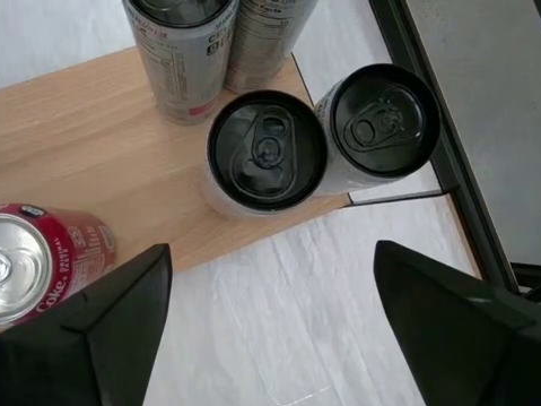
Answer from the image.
1. What's the z-distance of the spot at (304,361) from the camera?
a: 36cm b: 69cm
a
2. How much further away from here is the spot at (63,94) than the spot at (162,299)?
a: 10cm b: 82cm c: 20cm d: 40cm
c
3. Tell me the distance from the camera to the spot at (295,19).
a: 41cm b: 22cm
b
